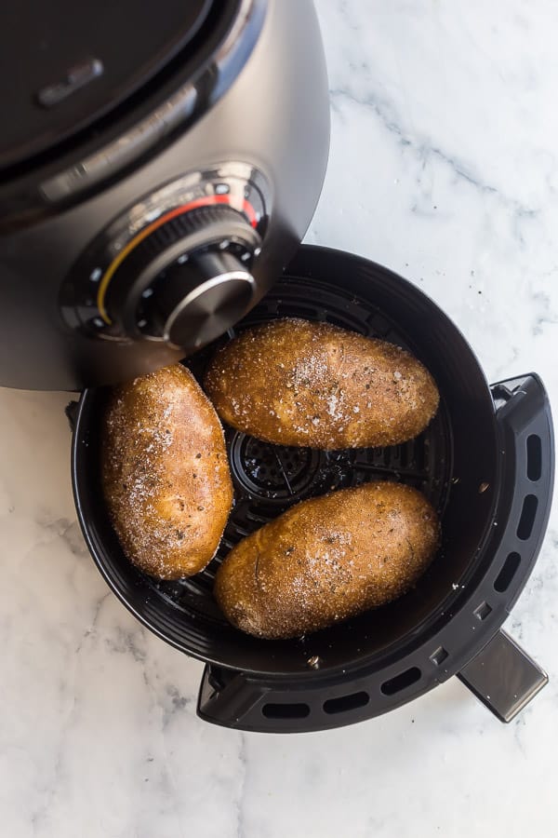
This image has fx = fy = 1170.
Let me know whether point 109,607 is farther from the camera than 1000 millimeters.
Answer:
No.
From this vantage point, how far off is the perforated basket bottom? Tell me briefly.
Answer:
Looks like 624 millimeters.
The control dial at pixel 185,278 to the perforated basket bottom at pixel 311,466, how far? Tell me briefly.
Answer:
210 millimeters or so.
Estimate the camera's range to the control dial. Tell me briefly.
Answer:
Estimated at 436 millimeters.
